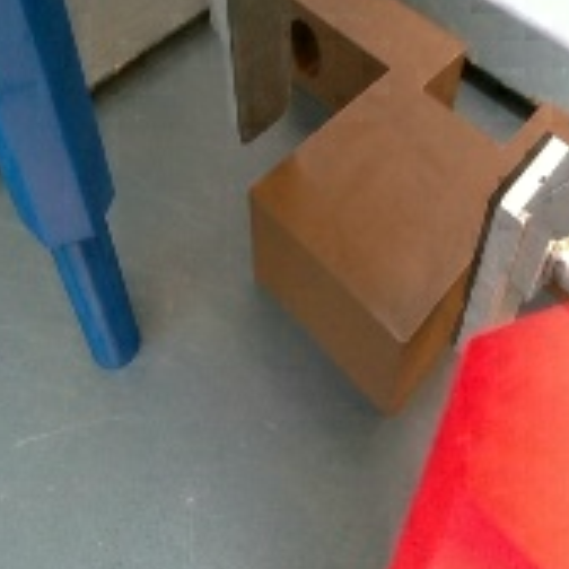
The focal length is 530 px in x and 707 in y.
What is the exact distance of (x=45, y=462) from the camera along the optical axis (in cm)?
15.2

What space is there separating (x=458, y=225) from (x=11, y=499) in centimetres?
13.8

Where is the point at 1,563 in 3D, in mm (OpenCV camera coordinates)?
(-72, 54, 138)

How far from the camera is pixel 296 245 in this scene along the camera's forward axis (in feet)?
0.505

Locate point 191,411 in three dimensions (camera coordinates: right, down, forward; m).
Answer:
(-0.027, 0.028, 0.159)

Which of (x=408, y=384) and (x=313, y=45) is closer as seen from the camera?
(x=408, y=384)

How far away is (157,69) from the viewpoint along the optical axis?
0.800 feet

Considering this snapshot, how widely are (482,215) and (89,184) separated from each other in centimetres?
10.8

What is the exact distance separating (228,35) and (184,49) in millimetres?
101

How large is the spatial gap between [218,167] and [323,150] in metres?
0.056

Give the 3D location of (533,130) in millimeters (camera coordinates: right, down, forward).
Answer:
(85, -40, 176)

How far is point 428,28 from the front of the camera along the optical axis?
0.676 ft

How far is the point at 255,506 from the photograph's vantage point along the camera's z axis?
0.144 meters

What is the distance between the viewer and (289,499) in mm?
145

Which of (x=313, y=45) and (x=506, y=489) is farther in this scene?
(x=313, y=45)

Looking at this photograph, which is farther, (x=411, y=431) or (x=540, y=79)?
(x=540, y=79)

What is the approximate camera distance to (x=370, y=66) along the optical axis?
20.1 cm

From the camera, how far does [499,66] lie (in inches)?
8.98

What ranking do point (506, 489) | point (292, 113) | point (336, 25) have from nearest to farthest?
point (506, 489), point (336, 25), point (292, 113)

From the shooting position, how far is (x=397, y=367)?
0.140m

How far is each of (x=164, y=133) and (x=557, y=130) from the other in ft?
0.489

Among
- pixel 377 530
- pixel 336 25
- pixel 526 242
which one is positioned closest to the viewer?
pixel 526 242
